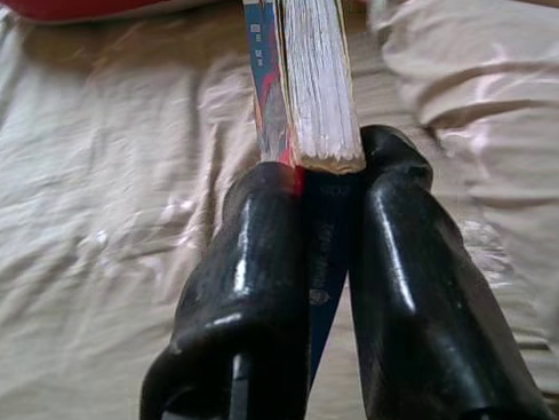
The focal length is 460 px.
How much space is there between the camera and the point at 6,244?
50.4cm

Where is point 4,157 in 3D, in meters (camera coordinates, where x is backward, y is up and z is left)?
(-0.593, 0.066, 0.347)

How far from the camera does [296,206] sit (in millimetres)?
73

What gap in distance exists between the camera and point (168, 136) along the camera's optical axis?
1.848 ft

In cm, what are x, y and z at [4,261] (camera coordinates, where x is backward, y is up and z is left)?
(-49.0, -5.4, 28.7)

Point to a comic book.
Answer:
(301, 55)

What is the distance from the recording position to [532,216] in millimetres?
331

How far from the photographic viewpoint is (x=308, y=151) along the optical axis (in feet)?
0.255

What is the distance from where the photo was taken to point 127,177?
0.533 metres

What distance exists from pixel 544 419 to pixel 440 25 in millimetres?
473

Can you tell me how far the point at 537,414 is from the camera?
0.205 feet

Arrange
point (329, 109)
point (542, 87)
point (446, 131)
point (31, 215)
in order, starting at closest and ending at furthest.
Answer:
point (329, 109)
point (542, 87)
point (446, 131)
point (31, 215)

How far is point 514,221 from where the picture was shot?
348 mm

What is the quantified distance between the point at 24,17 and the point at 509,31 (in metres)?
0.708

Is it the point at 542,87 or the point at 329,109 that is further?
the point at 542,87

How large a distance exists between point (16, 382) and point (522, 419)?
452 millimetres

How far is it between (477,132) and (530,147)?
0.053 m

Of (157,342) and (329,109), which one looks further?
(157,342)
